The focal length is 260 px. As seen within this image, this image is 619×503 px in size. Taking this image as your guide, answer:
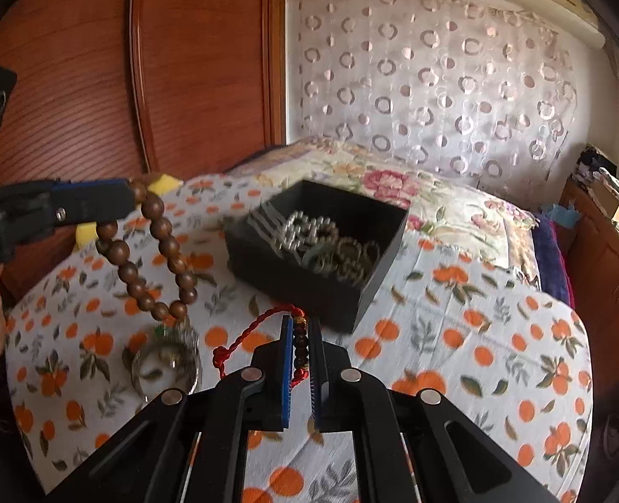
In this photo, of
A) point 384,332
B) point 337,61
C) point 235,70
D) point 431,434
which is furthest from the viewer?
point 337,61

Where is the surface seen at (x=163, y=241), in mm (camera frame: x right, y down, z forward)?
(-79, -6, 123)

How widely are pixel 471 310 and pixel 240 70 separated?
1243 mm

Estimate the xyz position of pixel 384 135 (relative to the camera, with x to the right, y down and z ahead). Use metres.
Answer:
(0.609, -0.931, 1.856)

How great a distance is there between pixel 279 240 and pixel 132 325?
0.170 m

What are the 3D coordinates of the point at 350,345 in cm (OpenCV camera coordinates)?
(3.2, 7.2, 18.8)

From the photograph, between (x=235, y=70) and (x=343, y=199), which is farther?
(x=235, y=70)

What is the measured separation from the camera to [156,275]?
0.242 metres

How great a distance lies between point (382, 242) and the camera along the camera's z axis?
0.870ft

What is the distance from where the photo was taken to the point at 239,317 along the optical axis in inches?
8.15

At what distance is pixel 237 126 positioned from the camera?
1.081 metres

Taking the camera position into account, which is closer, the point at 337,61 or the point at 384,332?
the point at 384,332

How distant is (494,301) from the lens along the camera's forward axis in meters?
0.216

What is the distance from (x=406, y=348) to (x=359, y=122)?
207.6cm

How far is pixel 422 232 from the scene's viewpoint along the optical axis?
77.8 centimetres

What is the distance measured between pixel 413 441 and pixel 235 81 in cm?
127.0

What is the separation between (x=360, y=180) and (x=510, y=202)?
1.444 meters

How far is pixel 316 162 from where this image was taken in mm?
1154

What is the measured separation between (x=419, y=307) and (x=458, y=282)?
65 mm

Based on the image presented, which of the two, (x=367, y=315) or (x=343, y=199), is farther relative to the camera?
(x=343, y=199)

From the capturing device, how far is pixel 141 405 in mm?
134

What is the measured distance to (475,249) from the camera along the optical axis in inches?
28.37

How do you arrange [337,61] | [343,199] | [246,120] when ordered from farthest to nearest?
[337,61] → [246,120] → [343,199]
